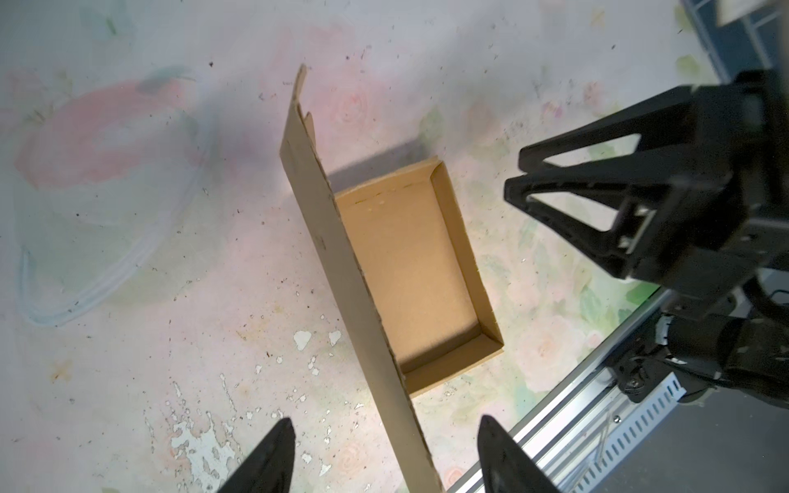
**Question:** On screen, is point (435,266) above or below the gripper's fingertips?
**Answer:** Point (435,266) appears above the gripper's fingertips in the image.

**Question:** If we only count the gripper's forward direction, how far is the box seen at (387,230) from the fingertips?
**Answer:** Looks like 9.4in.

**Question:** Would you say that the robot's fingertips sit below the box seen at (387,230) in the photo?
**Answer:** Yes.

